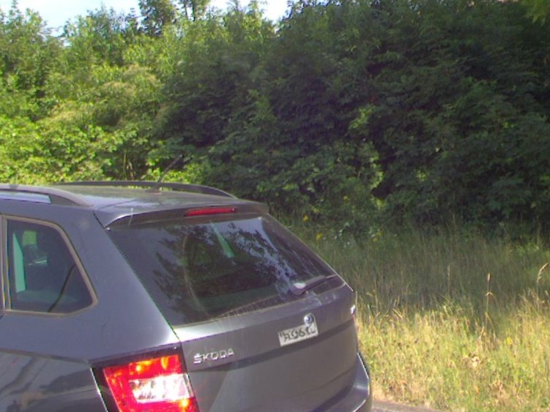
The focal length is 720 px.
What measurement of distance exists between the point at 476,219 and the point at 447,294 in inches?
119

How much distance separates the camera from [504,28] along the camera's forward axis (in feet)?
39.6

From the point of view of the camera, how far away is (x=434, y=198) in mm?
10276

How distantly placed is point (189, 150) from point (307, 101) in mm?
2504

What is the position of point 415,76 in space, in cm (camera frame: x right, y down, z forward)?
(240, -214, 1212)

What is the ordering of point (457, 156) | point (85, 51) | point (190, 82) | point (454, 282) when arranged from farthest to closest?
point (85, 51)
point (190, 82)
point (457, 156)
point (454, 282)

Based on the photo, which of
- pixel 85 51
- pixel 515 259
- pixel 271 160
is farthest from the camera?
pixel 85 51

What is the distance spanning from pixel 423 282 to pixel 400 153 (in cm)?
322

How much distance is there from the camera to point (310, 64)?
36.1 feet

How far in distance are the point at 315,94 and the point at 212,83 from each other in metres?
2.72

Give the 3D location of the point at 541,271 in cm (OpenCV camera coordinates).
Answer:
(281, 66, 749)

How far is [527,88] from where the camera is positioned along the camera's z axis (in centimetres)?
1095

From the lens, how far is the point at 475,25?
11.8 metres

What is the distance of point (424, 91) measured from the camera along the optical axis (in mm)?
11784

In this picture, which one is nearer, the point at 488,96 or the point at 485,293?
the point at 485,293

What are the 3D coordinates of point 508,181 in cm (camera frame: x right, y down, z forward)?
(312, -32, 945)

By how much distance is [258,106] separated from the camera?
11649 millimetres

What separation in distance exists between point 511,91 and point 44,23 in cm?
1707

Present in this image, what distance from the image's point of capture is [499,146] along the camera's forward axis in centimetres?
1005

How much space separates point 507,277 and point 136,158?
8075 mm

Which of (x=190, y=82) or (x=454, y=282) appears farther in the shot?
(x=190, y=82)

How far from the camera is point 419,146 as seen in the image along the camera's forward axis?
11.4 metres

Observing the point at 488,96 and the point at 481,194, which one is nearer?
the point at 481,194
